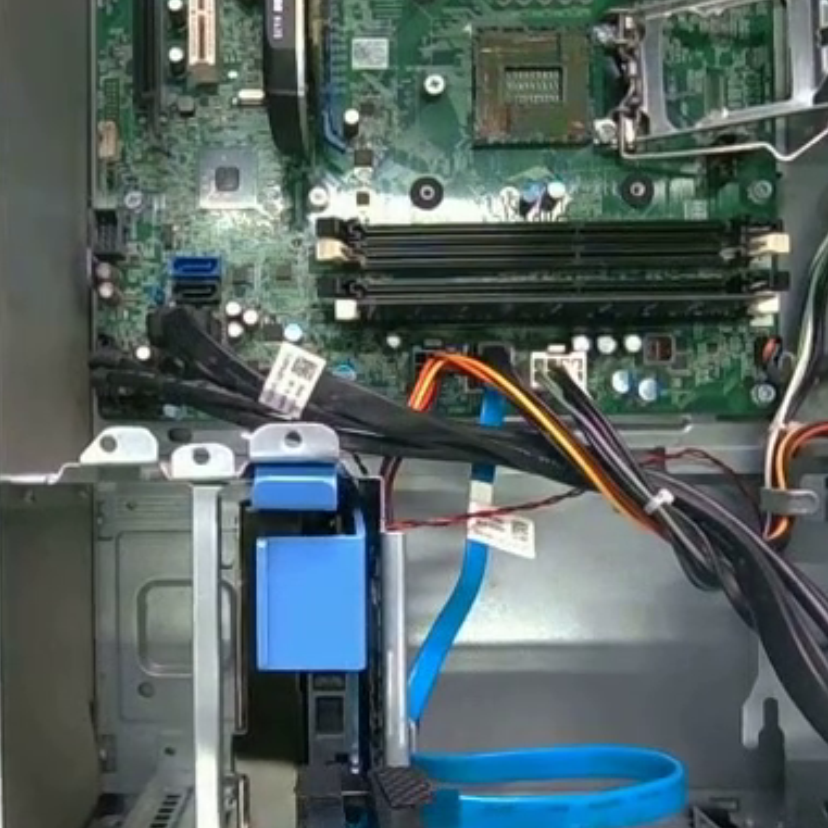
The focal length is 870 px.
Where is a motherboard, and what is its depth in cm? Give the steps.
Position in the image: (366, 161)
Opposite edges: (96, 180), (776, 180)
Size in pixels = 776 - 96 = 680 px
Physical size ≈ 24.4 cm
Depth = focal length × physical size / size in pixels = 870 × 24.4 / 680 = 31.2 cm
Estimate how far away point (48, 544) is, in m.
0.265
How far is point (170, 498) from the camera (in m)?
0.321
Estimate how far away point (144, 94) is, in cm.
30.7
